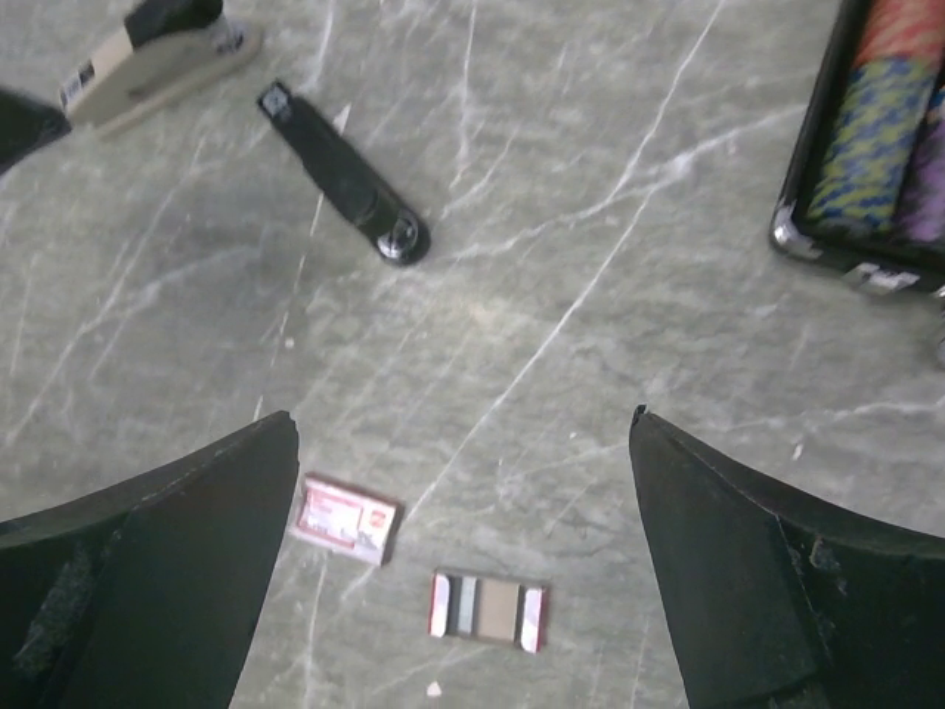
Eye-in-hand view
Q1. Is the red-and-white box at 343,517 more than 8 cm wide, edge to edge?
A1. No.

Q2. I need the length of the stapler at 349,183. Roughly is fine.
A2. 15 cm.

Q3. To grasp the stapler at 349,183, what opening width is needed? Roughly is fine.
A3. 3 cm.

